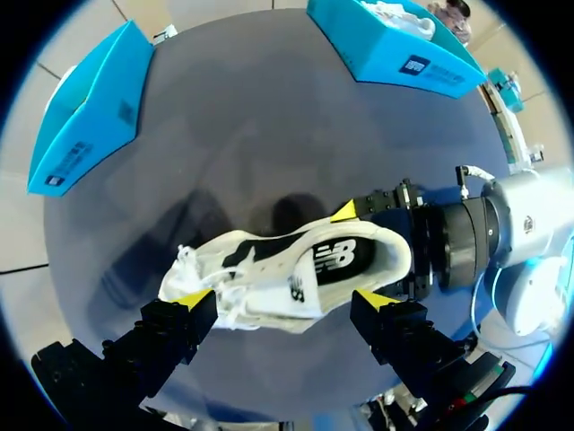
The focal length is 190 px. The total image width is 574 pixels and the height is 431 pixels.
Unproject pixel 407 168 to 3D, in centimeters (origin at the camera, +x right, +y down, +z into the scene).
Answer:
(20.0, -8.5, 25.6)

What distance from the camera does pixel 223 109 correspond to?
0.810 ft

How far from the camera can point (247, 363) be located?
0.790 ft

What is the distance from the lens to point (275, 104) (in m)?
0.250

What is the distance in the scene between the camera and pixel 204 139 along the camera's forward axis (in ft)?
0.805

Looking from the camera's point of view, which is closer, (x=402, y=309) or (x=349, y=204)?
(x=402, y=309)

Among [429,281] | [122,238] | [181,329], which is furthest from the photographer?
[122,238]

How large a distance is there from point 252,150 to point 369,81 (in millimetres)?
252

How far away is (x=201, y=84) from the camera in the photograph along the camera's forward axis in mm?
246

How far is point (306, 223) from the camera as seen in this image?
9.81 inches

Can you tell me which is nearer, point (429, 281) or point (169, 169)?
point (429, 281)

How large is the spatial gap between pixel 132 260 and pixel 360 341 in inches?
15.92

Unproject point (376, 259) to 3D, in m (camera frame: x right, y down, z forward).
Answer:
(0.105, 0.045, 0.198)

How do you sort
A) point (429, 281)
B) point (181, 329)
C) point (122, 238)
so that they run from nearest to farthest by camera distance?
point (181, 329)
point (429, 281)
point (122, 238)

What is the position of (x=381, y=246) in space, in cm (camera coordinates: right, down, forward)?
(10.2, 2.8, 18.1)

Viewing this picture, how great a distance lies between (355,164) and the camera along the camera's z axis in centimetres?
25.2

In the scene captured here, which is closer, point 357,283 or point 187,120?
point 357,283

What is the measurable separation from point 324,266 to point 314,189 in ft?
0.332

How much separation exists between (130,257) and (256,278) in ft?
0.836

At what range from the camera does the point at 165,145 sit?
243 millimetres

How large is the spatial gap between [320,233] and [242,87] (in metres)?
0.263

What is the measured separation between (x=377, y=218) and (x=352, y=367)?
270 millimetres

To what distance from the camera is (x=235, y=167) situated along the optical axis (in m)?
0.246
